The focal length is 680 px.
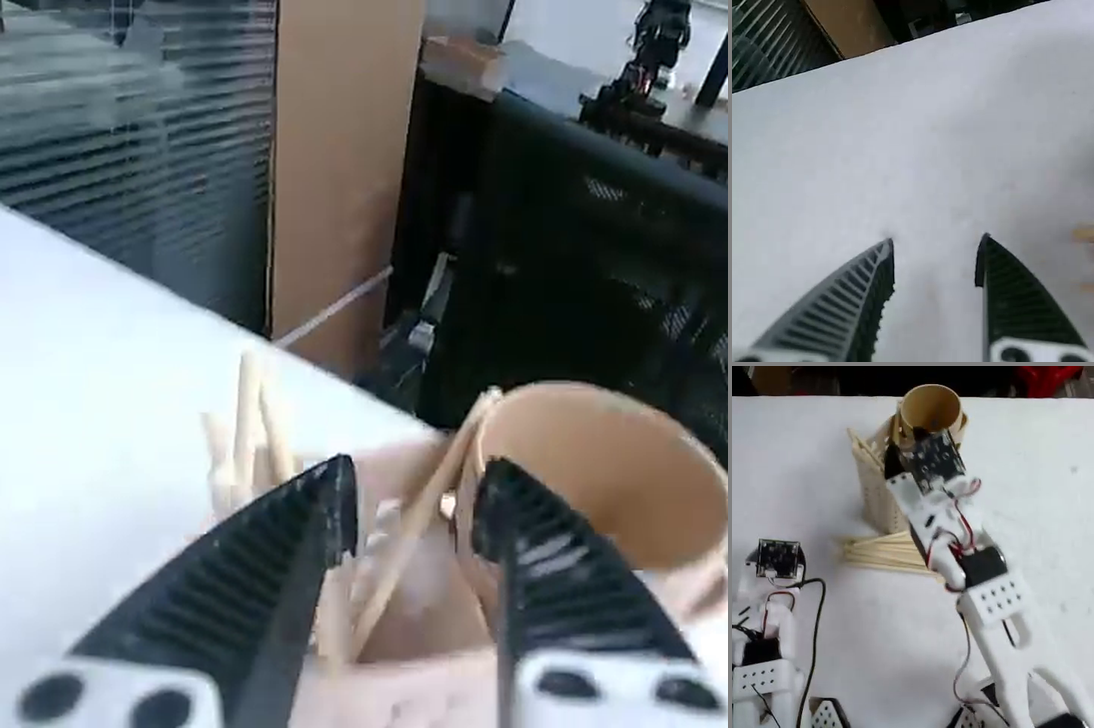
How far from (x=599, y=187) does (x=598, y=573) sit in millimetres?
457

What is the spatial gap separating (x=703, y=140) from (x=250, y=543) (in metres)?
1.17

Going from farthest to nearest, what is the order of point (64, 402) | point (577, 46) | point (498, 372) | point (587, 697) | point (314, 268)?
point (577, 46), point (314, 268), point (498, 372), point (64, 402), point (587, 697)

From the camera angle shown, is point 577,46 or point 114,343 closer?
point 114,343

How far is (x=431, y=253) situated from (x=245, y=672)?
1.77 meters

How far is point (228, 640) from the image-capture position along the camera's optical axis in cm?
8.6

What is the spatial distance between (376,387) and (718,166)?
2.926ft

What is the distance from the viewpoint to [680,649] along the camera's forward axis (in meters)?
0.08

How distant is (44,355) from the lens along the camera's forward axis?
435mm

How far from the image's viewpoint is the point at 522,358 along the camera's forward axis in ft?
2.25

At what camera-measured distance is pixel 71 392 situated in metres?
0.42

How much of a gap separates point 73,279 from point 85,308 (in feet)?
0.12

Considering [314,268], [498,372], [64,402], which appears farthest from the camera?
[314,268]

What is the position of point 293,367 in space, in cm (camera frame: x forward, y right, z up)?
(48.1, -4.9, -0.3)

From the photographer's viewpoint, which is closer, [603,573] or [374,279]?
[603,573]

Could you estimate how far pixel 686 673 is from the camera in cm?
7.6

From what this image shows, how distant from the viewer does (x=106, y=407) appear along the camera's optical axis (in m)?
0.41

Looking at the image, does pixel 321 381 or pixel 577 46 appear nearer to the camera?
pixel 321 381

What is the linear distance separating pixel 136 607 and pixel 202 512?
293mm

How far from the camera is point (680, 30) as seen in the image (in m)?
1.01

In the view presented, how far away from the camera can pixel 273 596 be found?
93 millimetres

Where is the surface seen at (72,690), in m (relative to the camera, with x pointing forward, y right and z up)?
(0.074, -0.031, -0.035)

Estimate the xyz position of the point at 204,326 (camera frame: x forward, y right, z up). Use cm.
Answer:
(49.3, -11.4, 2.7)
